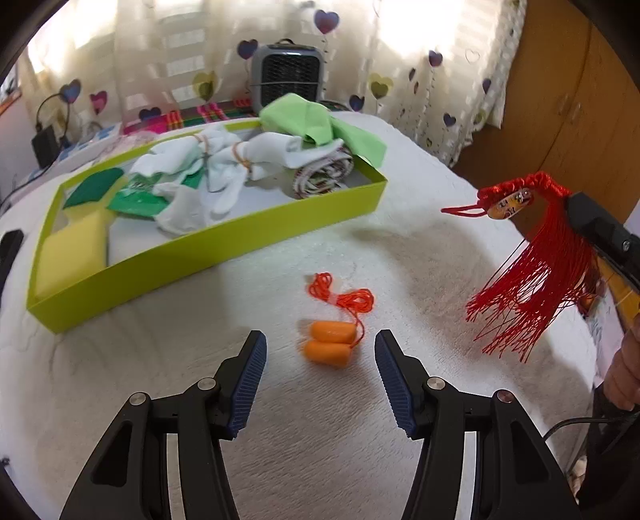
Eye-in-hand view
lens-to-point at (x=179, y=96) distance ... 12.8 in
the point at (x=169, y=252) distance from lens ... 4.4 in
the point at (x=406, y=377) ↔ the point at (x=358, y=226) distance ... 5.4 in
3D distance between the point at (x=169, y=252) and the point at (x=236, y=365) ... 2.8 in
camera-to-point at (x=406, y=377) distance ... 3.1 in
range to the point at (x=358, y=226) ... 7.7 in
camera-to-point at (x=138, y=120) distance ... 12.1 in
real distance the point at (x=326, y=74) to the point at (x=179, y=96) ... 13.0 in
